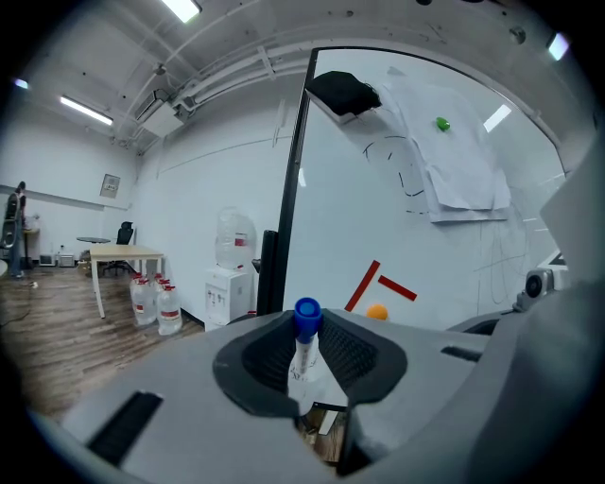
Relative to the camera, the spot at pixel (285,195) sits at a depth of 211 millimetres.
The marker located at (302,347) appears at a camera distance of 108 millimetres.
Between the spot at pixel (218,319) and the spot at pixel (285,233), the one more in the foreground is the spot at pixel (285,233).
Between the spot at pixel (323,260) and the spot at pixel (249,179), the one that comes first in depth is the spot at pixel (323,260).
